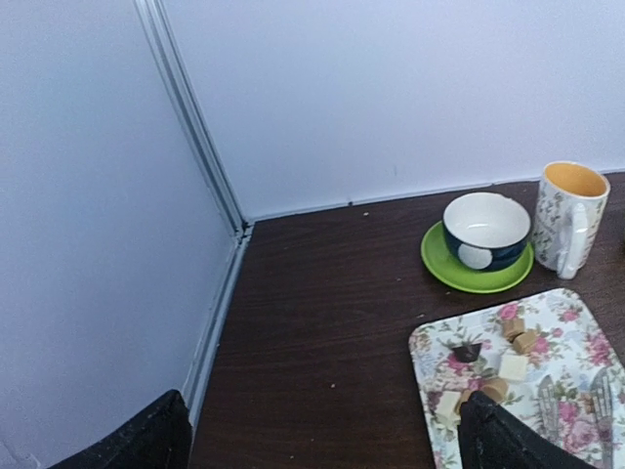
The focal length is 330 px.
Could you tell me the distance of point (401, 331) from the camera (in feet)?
1.152

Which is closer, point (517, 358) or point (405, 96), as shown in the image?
point (517, 358)

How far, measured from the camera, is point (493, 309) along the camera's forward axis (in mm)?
322

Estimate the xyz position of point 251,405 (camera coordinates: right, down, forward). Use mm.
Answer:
(-75, 174, 319)

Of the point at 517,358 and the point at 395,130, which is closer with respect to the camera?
the point at 517,358

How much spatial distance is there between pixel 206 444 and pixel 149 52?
1.748ft

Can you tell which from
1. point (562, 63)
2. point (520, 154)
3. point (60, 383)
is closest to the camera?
point (60, 383)

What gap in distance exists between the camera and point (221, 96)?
48.7 centimetres

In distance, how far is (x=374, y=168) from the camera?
55.8 cm

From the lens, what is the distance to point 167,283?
1.287 ft

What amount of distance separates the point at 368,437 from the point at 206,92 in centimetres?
53.4

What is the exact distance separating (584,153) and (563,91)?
0.144 metres

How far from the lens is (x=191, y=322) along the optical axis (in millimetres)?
425

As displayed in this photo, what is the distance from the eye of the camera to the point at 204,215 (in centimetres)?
52.2

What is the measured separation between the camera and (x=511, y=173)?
0.536 m

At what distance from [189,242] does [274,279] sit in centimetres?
14.0

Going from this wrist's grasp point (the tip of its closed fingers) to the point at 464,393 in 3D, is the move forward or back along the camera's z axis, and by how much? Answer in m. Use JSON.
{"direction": "forward", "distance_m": 0.166}

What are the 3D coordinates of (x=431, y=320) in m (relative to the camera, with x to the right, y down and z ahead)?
(0.125, 0.088, 0.353)

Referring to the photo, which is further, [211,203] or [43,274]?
[211,203]

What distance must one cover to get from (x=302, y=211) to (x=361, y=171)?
136 mm

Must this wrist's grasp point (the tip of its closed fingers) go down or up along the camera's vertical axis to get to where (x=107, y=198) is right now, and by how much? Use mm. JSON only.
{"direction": "up", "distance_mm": 101}

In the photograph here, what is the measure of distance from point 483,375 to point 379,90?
42.1 cm

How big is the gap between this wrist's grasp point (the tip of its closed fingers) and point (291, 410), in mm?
245

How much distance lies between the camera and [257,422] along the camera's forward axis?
11.85 inches

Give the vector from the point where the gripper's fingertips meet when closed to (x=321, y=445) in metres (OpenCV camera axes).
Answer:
(-0.001, 0.137, 0.177)

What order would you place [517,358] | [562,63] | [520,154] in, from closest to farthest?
[517,358] → [562,63] → [520,154]

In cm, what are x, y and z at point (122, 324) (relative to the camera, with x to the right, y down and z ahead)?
(-21.0, 8.6, 29.7)
